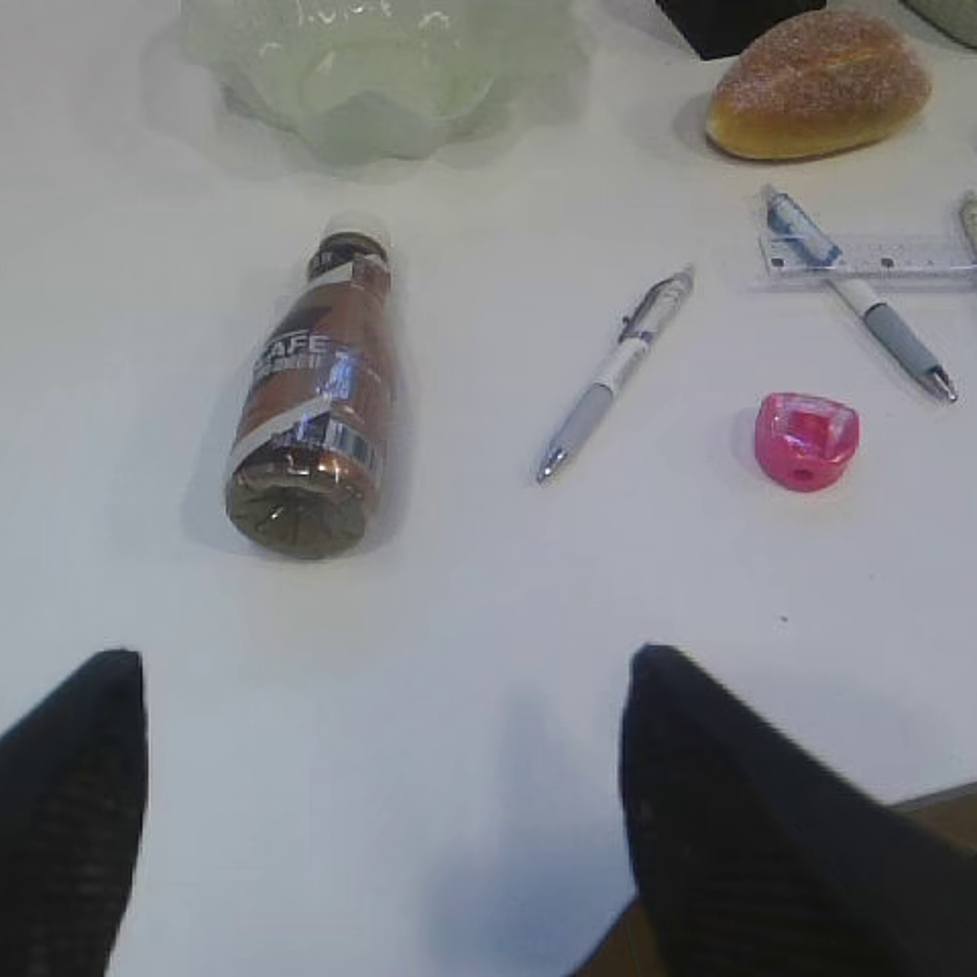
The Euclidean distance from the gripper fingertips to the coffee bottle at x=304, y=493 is 23.9 cm.
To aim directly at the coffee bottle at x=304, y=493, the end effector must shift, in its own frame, down.
